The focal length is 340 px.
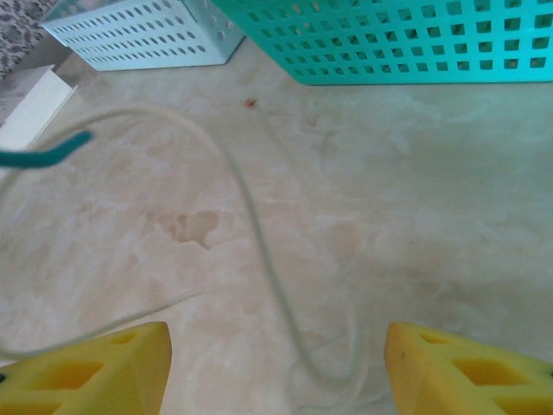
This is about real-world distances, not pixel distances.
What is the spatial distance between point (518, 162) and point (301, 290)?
12.2 centimetres

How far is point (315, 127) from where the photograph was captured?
23.4 cm

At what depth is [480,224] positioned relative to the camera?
15.5 cm

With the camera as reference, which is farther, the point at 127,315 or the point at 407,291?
the point at 127,315

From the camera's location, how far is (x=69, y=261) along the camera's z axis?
0.286 meters

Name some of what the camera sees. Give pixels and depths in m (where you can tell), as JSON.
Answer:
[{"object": "pale cable", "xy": [259, 225]}, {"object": "teal basket", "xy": [415, 43], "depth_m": 0.172}]

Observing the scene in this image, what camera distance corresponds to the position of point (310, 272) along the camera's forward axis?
7.14 inches

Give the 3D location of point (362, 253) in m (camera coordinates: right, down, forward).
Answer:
(0.044, 0.022, 0.174)

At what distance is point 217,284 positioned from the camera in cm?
20.5

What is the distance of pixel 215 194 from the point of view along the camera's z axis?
245 mm

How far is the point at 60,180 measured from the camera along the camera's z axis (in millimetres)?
370

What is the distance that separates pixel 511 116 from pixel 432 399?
0.537 ft

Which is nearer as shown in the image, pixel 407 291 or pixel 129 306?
pixel 407 291

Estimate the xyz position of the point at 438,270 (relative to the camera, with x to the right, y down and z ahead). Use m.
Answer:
(0.073, 0.027, 0.153)

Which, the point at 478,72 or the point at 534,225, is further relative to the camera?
the point at 478,72

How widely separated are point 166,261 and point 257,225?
7.2 centimetres

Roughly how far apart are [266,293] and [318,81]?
0.153 meters

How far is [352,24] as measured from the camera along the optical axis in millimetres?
173
